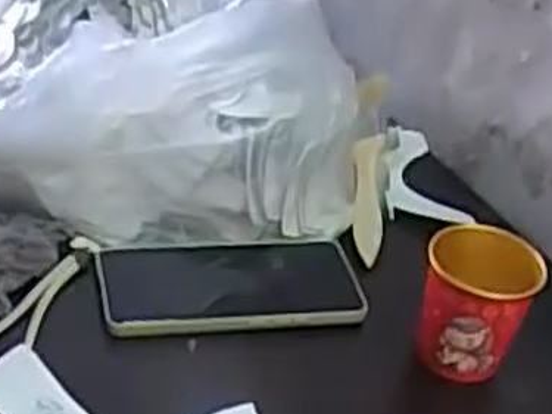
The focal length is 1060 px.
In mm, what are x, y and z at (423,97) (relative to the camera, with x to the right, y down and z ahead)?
(117, -86, 855)

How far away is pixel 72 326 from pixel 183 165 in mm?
135

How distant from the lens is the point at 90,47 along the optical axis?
2.149 feet

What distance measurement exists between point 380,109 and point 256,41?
0.439 ft

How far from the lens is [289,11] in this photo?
30.65 inches

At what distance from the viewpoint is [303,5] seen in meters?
0.785

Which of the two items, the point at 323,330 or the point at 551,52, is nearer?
the point at 323,330

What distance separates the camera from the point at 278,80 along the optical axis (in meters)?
0.728

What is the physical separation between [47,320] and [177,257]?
4.35 inches

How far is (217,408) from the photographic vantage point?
58.2 centimetres

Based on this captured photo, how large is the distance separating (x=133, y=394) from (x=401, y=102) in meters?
0.380

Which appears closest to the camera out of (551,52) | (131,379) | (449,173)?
(131,379)

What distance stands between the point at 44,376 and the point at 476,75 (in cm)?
41.2

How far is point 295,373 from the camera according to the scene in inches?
24.65

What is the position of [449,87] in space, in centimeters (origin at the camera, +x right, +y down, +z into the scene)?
(13.5, -9.2, 83.5)

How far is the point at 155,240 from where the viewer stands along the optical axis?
2.289 ft

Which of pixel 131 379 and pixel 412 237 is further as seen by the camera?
pixel 412 237

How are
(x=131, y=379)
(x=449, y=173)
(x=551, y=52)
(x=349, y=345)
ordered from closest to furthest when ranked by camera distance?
(x=131, y=379) → (x=349, y=345) → (x=551, y=52) → (x=449, y=173)

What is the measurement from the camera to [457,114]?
0.826 m

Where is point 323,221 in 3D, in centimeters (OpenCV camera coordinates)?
(3.2, 1.0, 72.6)

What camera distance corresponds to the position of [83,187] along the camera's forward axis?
2.259 ft

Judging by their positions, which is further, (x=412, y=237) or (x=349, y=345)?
(x=412, y=237)

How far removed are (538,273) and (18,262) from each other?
0.307 m
